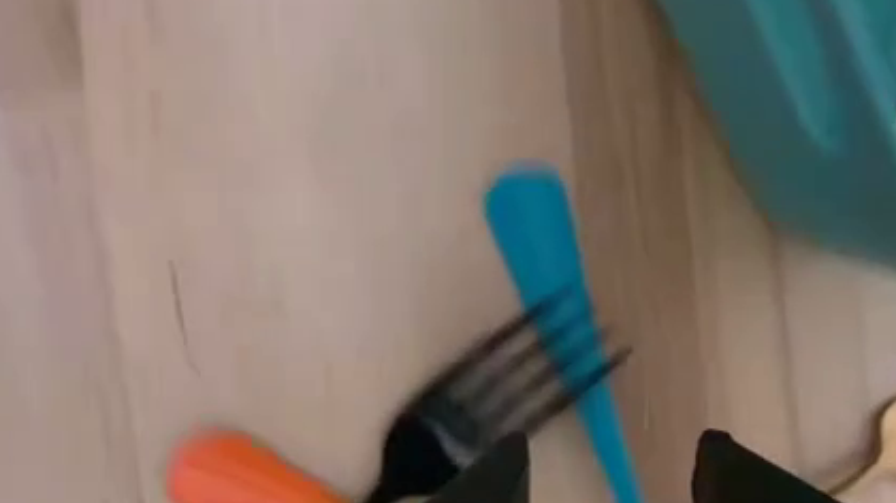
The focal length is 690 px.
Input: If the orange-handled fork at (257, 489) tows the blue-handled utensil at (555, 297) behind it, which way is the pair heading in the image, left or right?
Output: left
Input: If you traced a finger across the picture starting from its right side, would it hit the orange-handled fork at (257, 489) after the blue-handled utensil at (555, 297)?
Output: yes
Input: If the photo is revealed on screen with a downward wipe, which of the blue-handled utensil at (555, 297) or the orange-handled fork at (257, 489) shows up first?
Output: the blue-handled utensil
